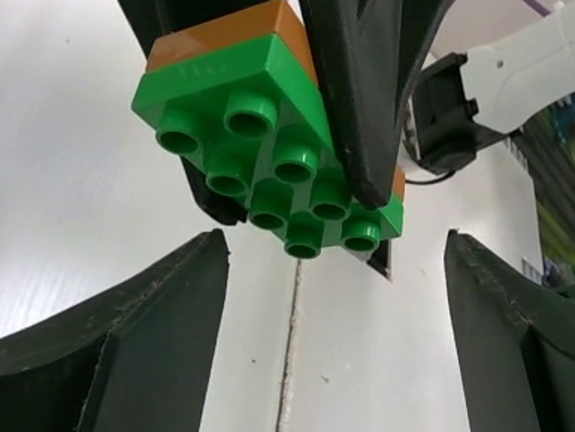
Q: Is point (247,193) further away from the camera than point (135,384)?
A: yes
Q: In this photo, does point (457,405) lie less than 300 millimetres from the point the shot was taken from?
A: no
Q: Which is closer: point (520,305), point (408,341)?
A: point (520,305)
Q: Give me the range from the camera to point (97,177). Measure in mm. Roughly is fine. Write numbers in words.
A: three hundred seventy-three millimetres
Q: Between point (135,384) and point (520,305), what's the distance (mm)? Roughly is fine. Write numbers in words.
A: sixty-two millimetres
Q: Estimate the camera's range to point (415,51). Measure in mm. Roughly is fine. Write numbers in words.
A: one hundred thirty-nine millimetres
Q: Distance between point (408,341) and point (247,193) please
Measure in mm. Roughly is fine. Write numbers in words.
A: four hundred eighty-eight millimetres
